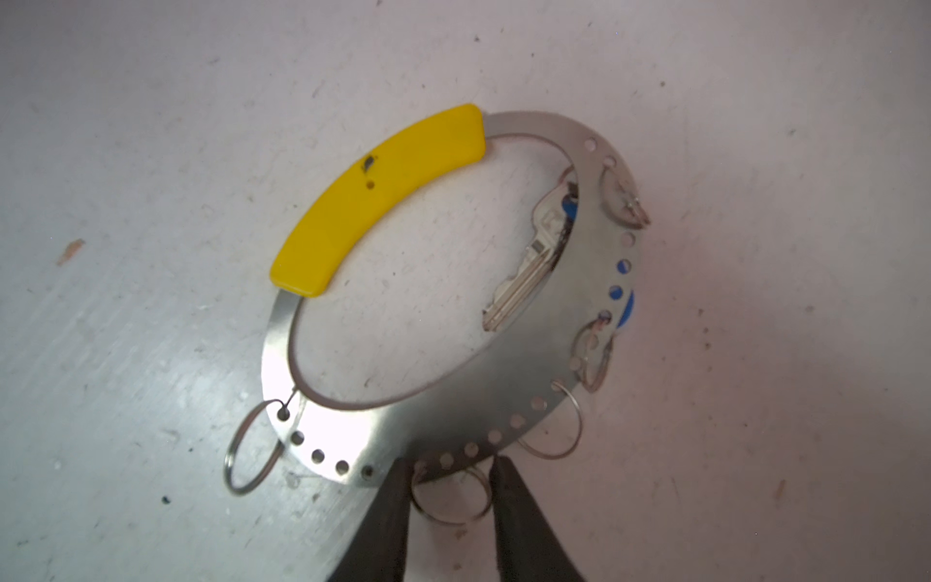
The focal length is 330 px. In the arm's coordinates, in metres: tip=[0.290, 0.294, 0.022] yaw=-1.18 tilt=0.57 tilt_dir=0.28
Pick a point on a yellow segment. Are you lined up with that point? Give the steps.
Yellow segment: at (441, 144)
Where the gripper would land: (441, 465)
Gap right in the image ≈ 0.000 m
Gap up in the image ≈ 0.095 m
Image right, in the arm's axes = (cos(yaw), sin(yaw)) = (cos(-1.18), sin(-1.18)) = (0.381, -0.925)
Image up, in the arm's axes = (-sin(yaw), cos(yaw)) = (0.925, 0.381)
Move = gap right × image right + gap up × image up = 0.000 × (0.381, -0.925) + 0.095 × (0.925, 0.381) = (0.088, 0.036) m
New position = tip + move = (0.290, 0.294) + (0.088, 0.036) = (0.378, 0.330) m
Length of the move = √(0.088² + 0.036²) = 0.095 m
Lined up (within 0.02 m)? 0.095 ≥ 0.02, so no
